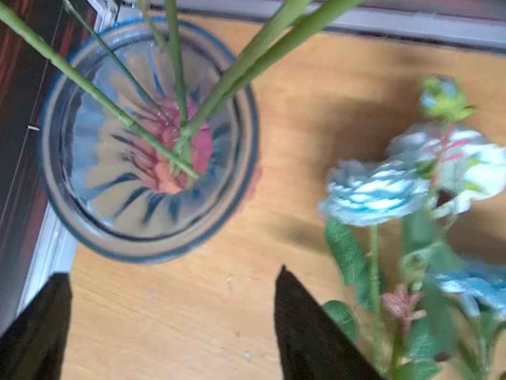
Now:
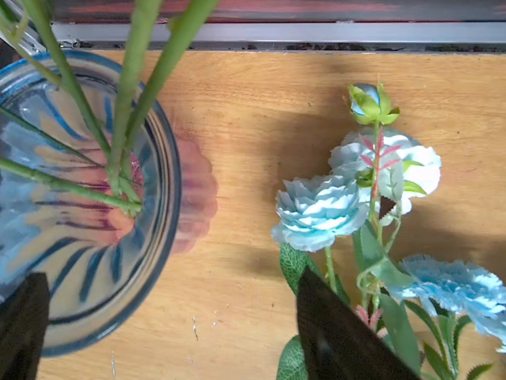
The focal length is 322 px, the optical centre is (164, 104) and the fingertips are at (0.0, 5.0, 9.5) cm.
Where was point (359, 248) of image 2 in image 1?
[409, 232]
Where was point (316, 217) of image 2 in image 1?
[369, 195]
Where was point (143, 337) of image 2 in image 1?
[180, 279]
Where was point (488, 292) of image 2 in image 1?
out of view
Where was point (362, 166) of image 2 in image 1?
[425, 156]
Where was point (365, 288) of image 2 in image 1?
[410, 269]
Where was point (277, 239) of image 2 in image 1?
[324, 212]
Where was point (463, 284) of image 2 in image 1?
out of view
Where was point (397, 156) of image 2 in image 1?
[464, 151]
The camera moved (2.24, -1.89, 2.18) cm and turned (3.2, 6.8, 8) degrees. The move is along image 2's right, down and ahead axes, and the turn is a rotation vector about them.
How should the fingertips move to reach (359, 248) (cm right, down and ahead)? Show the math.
In image 1: (409, 232)
Lens distortion: small
Without the rotation = (409, 232) rotated by (-3.2, -6.8, -8) degrees = (373, 211)
Disparity in y = 211 − 248 = -37 px
Pixels from centre = 211 − 104 = 107 px
Depth = (focal length × move down − pixels from centre × move ahead) ÷ disparity = (322 × (-1.89) − 107 × 2.18) ÷ (-37) = (-608.58 − 233.26) ÷ (-37) = -841.84 ÷ (-37) = 22.8 cm
Right of the camera ≈ 13.8 cm
Down from the camera ≈ 9.5 cm
From the fingertips = (right, down, depth) − fingertips = (13.8, 9.5, 22.8) − (0.0, 5.0, 9.5) = (13.8, 4.5, 13.3) cm
Is that point where the fingertips would close? no
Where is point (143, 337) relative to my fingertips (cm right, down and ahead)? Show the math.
In image 1: (180, 279)
Lens distortion: small
Without the rotation = (180, 279) rotated by (-3.2, -6.8, -8) degrees = (168, 301)
Disparity in y = 301 − 337 = -36 px
Pixels from centre = 301 − 104 = 197 px
Depth = (focal length × move down − pixels from centre × move ahead) ÷ disparity = (322 × (-1.89) − 197 × 2.18) ÷ (-36) = (-608.58 − 429.46) ÷ (-36) = -1038.04 ÷ (-36) = 28.8 cm
Right of the camera ≈ -2.0 cm
Down from the camera ≈ 19.5 cm
From the fingertips = (right, down, depth) − fingertips = (-2.0, 19.5, 28.8) − (0.0, 5.0, 9.5) = (-2.0, 14.5, 19.3) cm
Is that point where the fingertips would close? no
